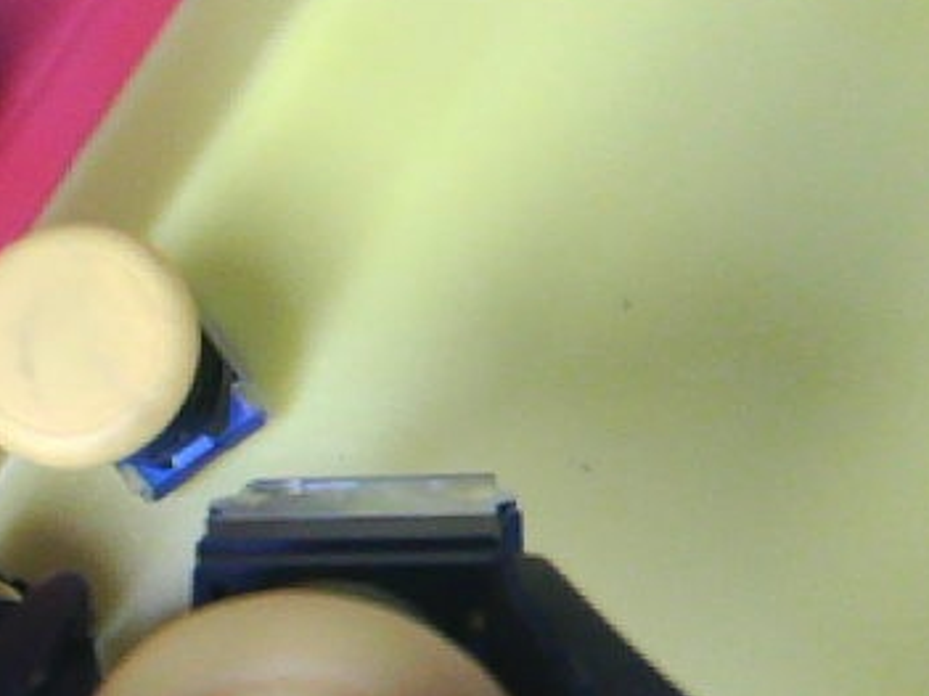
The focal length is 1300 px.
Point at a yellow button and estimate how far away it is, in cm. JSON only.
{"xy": [80, 321], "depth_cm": 19.9}
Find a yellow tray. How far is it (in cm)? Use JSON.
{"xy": [625, 130], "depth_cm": 26.9}
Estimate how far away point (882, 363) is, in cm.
25.3
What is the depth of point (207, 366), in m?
0.238
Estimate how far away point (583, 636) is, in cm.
9.6
